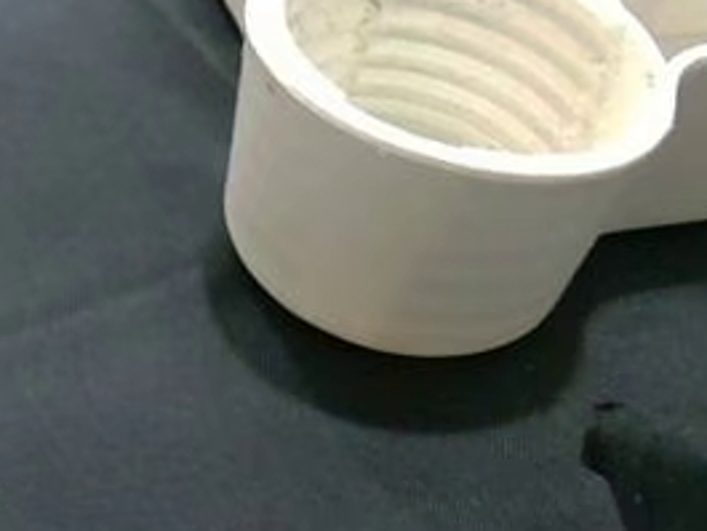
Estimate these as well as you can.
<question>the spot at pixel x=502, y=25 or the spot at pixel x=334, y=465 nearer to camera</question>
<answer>I'd say the spot at pixel x=334, y=465.</answer>
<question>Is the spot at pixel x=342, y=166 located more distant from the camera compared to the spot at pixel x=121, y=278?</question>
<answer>no</answer>
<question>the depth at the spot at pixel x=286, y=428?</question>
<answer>Approximately 17.5 cm.</answer>
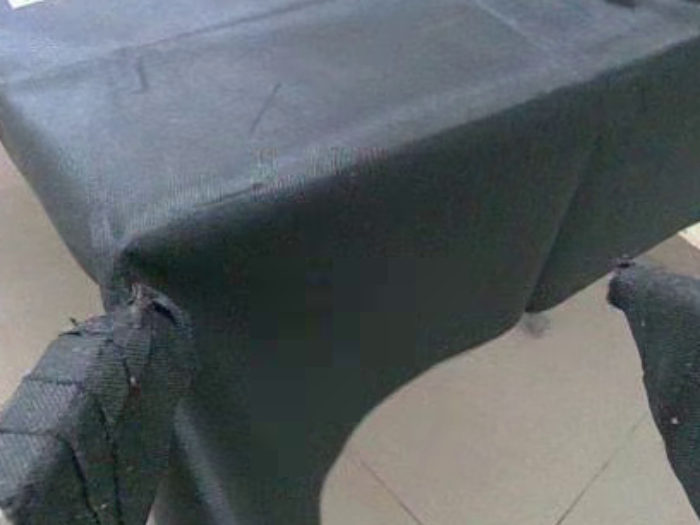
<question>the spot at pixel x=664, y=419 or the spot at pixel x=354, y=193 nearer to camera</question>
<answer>I'd say the spot at pixel x=664, y=419.</answer>
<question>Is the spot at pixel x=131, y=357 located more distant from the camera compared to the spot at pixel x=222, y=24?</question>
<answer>no</answer>
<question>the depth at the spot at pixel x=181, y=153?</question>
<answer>Approximately 19.2 cm.</answer>
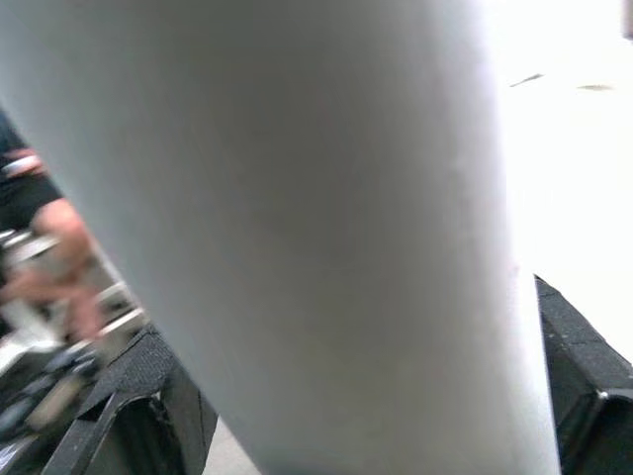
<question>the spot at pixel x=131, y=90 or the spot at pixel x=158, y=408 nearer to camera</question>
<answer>I'd say the spot at pixel x=131, y=90.</answer>
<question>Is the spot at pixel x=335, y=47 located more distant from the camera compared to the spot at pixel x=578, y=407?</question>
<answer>no</answer>
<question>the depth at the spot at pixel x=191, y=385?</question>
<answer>Approximately 6.6 cm.</answer>
